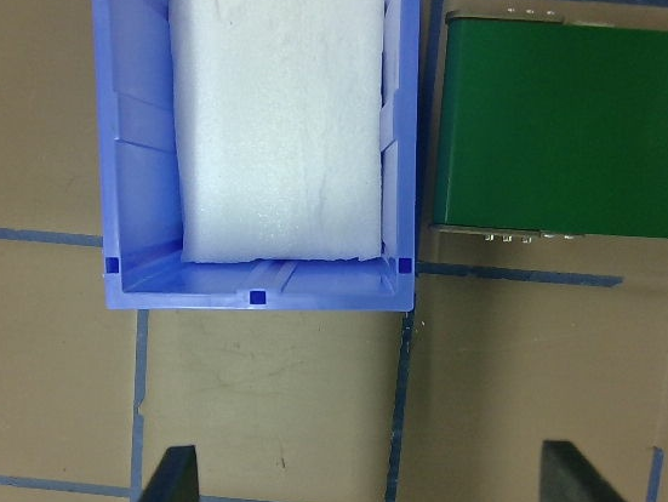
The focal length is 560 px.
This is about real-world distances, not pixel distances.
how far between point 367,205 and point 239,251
11.2 centimeters
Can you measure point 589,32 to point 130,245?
35.6 centimeters
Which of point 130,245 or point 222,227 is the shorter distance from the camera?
point 130,245
